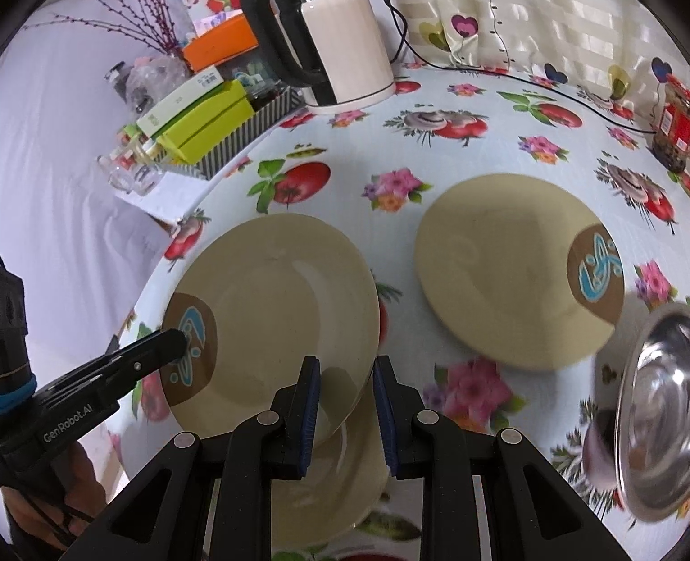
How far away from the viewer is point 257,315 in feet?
0.527

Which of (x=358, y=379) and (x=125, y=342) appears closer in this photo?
(x=358, y=379)

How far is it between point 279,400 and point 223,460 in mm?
31

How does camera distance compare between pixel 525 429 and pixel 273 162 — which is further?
pixel 273 162

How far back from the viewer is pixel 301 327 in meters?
0.147

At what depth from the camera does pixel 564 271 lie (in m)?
0.138

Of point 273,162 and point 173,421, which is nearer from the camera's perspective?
point 173,421

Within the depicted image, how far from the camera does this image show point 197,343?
6.29 inches

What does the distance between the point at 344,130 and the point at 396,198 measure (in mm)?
151

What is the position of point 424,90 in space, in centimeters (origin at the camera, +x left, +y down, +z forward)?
(-11.7, -28.3, 32.9)

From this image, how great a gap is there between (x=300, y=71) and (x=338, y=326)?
0.300m

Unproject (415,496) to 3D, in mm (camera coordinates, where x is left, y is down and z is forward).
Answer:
(-39, 115, 112)

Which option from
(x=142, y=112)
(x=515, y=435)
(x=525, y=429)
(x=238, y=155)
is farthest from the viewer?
(x=142, y=112)

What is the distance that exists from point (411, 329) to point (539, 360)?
0.259 ft

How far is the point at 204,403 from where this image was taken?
13.7 cm

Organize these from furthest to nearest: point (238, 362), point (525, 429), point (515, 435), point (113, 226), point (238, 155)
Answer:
point (113, 226)
point (238, 155)
point (238, 362)
point (525, 429)
point (515, 435)

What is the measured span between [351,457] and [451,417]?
58 millimetres

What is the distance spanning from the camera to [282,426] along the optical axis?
73mm

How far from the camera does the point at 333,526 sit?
99 mm

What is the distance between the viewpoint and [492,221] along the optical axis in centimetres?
17.4

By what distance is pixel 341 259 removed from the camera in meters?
0.148

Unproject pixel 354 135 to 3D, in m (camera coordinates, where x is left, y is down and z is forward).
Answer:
(-0.011, -0.170, 0.295)

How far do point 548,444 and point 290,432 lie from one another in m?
0.139
